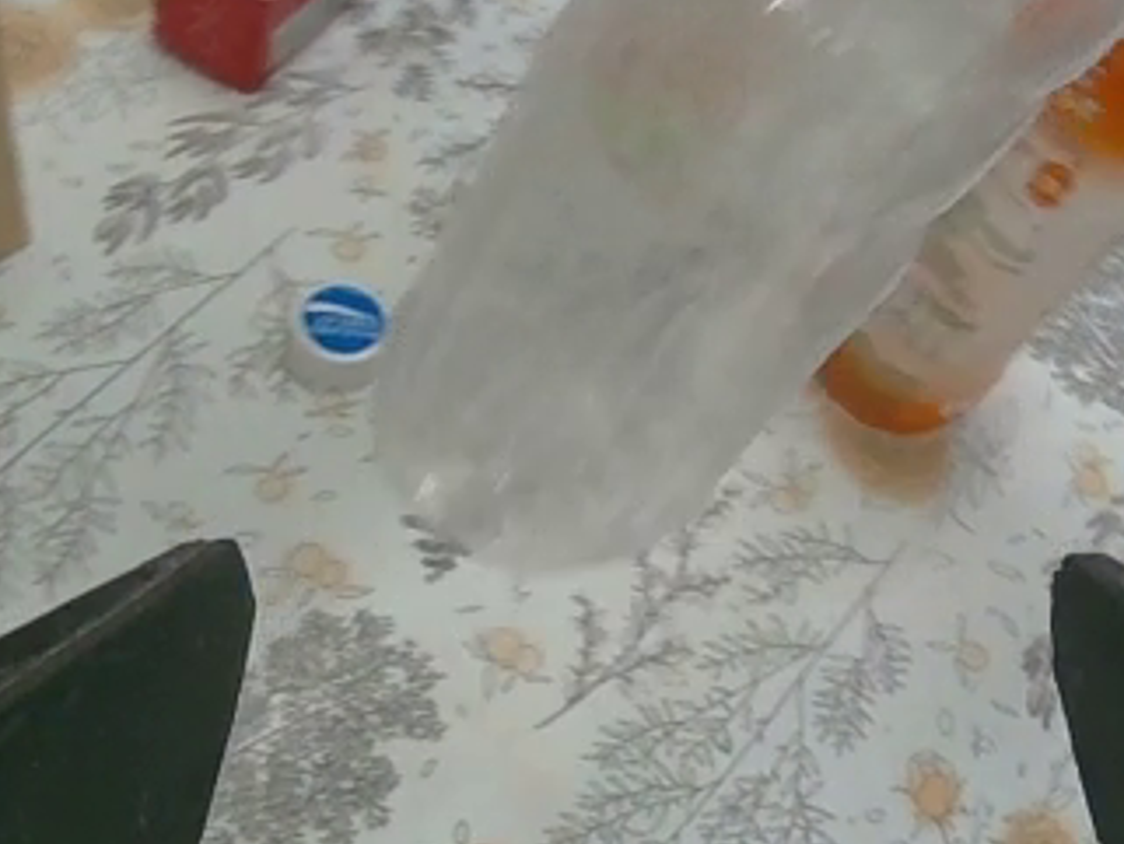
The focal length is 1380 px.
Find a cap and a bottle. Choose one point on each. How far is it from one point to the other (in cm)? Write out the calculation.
Cap: at (341, 323), depth ~ 40.8 cm
Bottle: at (1111, 148), depth ~ 33.8 cm
Offset in the image plane ~ 20.9 cm
Depth offset = 40.8 - 33.8 = 7.0 cm
Distance = sqrt(offset in the image plane**2 + depth offset**2) = sqrt(20.9**2 + 7.0**2) = 22.0 cm
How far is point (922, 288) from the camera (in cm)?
40.4
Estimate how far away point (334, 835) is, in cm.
35.0
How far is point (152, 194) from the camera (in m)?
0.43
